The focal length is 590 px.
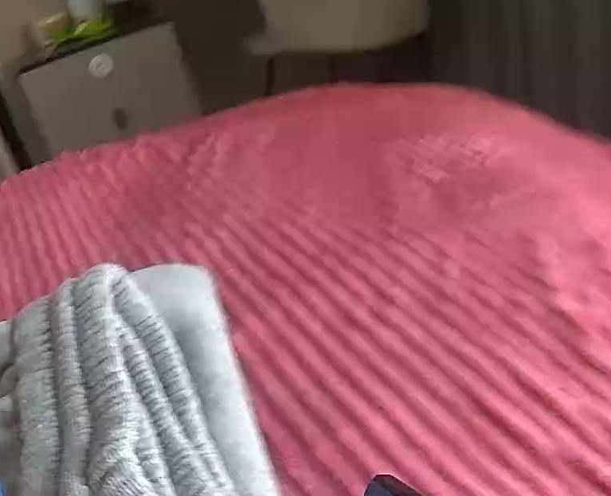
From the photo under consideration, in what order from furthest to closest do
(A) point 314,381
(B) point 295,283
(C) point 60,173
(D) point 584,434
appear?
(C) point 60,173
(B) point 295,283
(A) point 314,381
(D) point 584,434

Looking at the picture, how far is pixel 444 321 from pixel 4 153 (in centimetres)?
147.2

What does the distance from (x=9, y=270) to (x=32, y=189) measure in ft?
0.466

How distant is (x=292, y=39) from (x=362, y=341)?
1.168m

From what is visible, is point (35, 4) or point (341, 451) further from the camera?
point (35, 4)

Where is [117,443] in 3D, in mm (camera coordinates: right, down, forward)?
(-58, 61, 173)

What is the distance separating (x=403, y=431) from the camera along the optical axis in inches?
9.80

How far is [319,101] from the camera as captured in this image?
0.612m

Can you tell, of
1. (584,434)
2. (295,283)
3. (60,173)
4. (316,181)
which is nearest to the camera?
(584,434)

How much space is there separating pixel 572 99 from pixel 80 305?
47.68 inches

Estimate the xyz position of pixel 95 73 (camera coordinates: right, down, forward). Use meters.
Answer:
(-0.479, -0.430, 1.322)

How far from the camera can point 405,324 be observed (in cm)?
30.4

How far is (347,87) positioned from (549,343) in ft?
1.428

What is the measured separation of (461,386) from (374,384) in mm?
42

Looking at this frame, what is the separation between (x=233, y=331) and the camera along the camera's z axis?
12.87 inches

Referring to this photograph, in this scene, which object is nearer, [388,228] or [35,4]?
[388,228]

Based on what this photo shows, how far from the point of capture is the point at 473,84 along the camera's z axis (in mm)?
1499

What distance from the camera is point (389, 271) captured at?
342 mm

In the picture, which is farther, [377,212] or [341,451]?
[377,212]

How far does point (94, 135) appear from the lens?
1.386 meters

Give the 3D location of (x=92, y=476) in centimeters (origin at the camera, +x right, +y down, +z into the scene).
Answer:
(-6.4, 7.0, 16.5)

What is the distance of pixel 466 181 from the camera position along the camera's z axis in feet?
1.366

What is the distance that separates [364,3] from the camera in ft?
4.127
